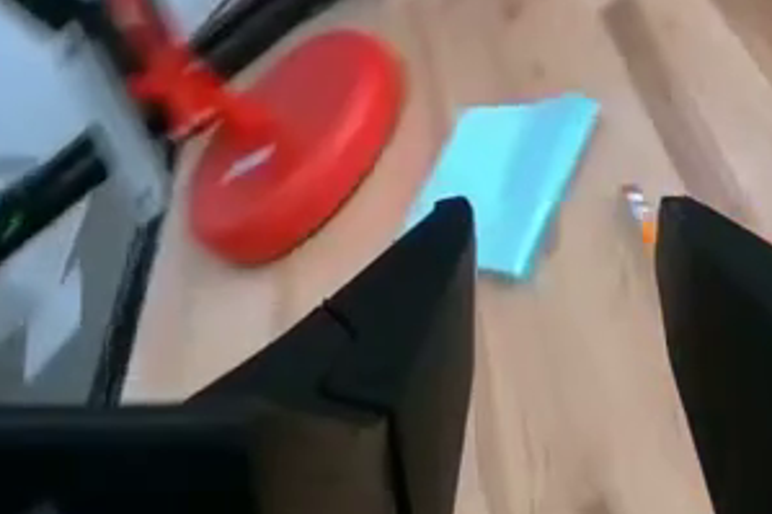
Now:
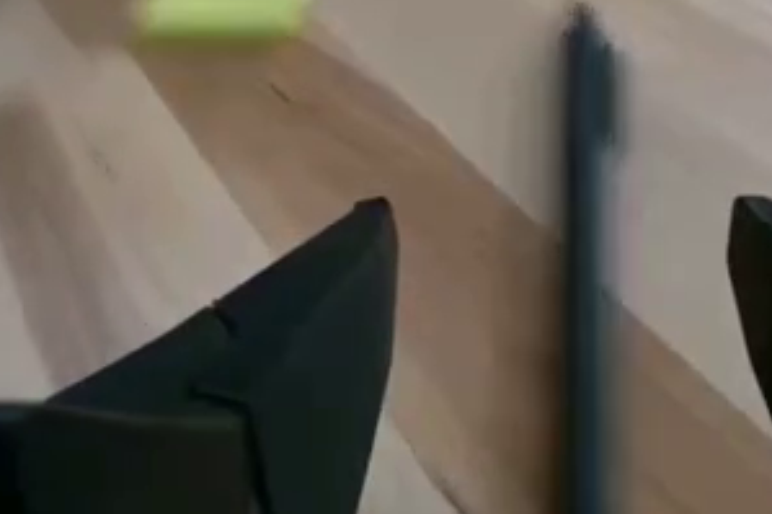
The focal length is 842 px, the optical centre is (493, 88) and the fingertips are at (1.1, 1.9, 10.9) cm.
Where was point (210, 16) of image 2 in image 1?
out of view
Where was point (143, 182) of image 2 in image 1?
[692, 33]
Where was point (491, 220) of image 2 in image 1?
out of view
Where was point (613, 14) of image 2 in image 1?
out of view
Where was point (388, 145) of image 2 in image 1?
out of view
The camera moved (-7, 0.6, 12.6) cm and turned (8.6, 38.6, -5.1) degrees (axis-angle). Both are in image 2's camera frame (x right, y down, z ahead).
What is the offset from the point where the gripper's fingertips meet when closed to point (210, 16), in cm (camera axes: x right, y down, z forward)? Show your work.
Match in image 1: out of view, so can't triangulate
Depth by eye ~ 21.6 cm
Right of the camera = (x - centre x) * depth / focal length = (210 - 493) * 21.6 / 842 = -7.3 cm
Down from the camera = (y - centre y) * depth / focal length = (16 - 88) * 21.6 / 842 = -1.8 cm
From the fingertips = (right, down, depth) - fingertips = (-7.3, -1.8, 21.6) - (1.1, 1.9, 10.9) = (-8.4, -3.7, 10.7) cm
Between the fingers? no
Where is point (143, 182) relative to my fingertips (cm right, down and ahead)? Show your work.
Match in image 1: (692, 33)
Lens distortion: too large to triangulate
Depth by eye ~ 18.4 cm
Right of the camera = (x - centre x) * depth / focal length = (143 - 493) * 18.4 / 842 = -7.6 cm
Down from the camera = (y - centre y) * depth / focal length = (182 - 88) * 18.4 / 842 = 2.1 cm
From the fingertips = (right, down, depth) - fingertips = (-7.6, 2.1, 18.4) - (1.1, 1.9, 10.9) = (-8.7, 0.2, 7.5) cm
Between the fingers? no
